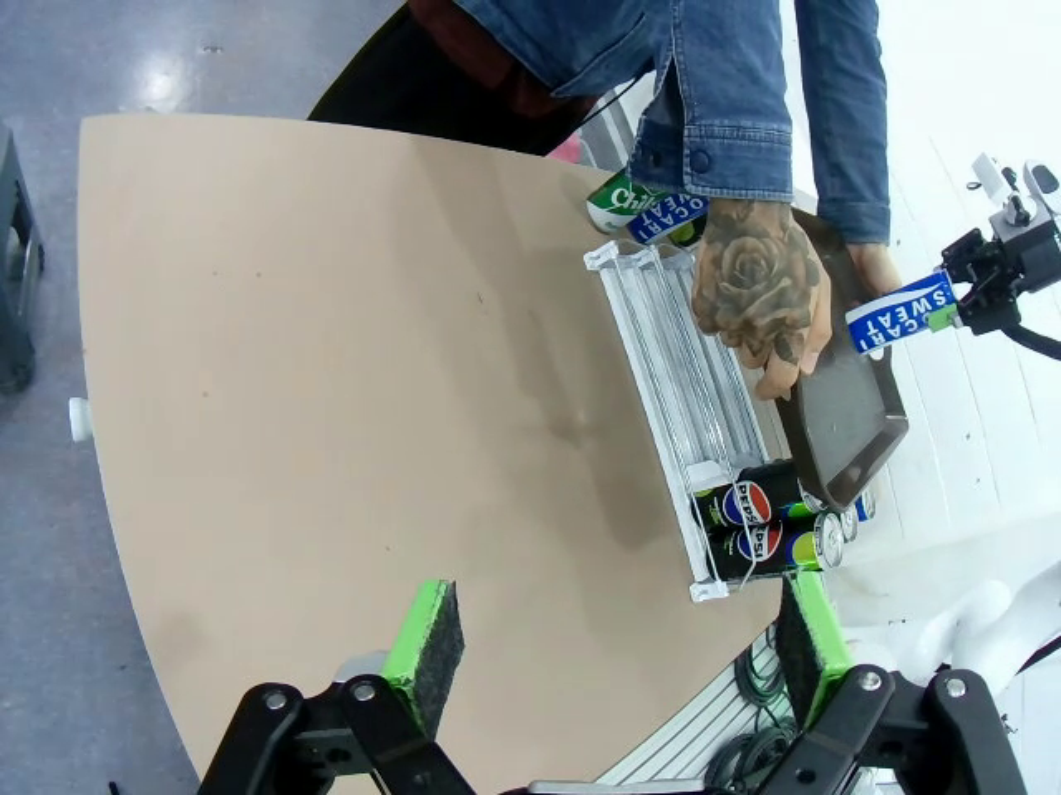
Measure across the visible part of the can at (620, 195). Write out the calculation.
Physical size ≈ 4.8 cm
Edge pixels: (609, 180), (636, 216)
Apparent size = √((636 - 609)² + (216 - 180)²) = 45 px
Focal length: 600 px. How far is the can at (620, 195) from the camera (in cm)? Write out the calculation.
Distance from the camera = focal length · physical size / apparent size = 600 · 4.8 / 45 = 64.0 cm
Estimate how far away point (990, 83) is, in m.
1.29
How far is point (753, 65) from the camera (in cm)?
34.9
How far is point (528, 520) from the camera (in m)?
0.47
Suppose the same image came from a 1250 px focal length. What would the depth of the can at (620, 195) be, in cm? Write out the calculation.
Distance from the camera = focal length · physical size / apparent size = 1250 · 4.8 / 45 = 133.3 cm
